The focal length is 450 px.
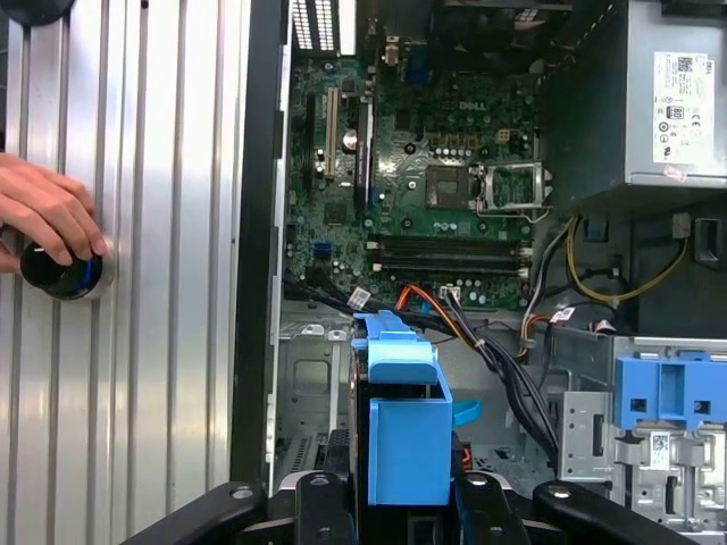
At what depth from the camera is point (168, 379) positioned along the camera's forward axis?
1.494 ft

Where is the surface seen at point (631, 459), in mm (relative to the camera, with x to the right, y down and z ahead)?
(178, 120, 294)

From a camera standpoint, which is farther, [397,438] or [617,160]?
[617,160]

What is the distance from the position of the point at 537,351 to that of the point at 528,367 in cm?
3.6

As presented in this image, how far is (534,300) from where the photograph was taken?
437mm

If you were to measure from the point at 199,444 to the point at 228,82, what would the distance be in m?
0.37

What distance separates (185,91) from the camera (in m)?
0.46

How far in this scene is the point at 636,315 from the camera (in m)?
0.44

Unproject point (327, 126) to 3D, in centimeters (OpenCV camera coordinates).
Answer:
(-3.2, -14.7, 43.6)

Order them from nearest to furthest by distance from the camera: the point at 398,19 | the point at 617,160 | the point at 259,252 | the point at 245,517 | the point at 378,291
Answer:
the point at 245,517 → the point at 259,252 → the point at 617,160 → the point at 398,19 → the point at 378,291

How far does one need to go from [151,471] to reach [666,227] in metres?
0.55

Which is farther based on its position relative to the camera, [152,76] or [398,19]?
[152,76]

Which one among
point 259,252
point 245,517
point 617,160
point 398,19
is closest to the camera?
point 245,517

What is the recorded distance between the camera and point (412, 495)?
0.11m

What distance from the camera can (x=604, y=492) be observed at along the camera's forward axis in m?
0.31

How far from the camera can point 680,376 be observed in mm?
293

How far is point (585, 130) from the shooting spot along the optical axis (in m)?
0.36

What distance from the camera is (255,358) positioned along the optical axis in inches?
11.15

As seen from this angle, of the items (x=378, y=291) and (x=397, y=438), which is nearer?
(x=397, y=438)

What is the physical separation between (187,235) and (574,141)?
1.230ft

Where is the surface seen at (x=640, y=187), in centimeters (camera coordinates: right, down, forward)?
(19.8, -6.4, 31.7)

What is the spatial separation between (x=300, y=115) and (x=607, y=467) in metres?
0.39

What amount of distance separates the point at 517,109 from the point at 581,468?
33.3cm
